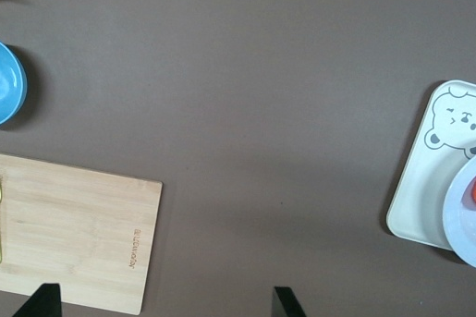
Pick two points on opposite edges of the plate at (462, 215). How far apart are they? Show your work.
Physical span ≈ 15.2 cm
Edges: (462, 167), (462, 259)
Apparent span = 259 − 167 = 92 px
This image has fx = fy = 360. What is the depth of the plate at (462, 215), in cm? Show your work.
Distance from the camera = focal length × physical span ÷ apparent span = 360 × 15.2 ÷ 92 = 59.5 cm
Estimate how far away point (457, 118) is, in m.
0.568
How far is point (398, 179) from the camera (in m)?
0.588
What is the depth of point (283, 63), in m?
0.559
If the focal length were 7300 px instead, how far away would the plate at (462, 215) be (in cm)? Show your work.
Distance from the camera = focal length × physical span ÷ apparent span = 7300 × 15.2 ÷ 92 = 1206.1 cm
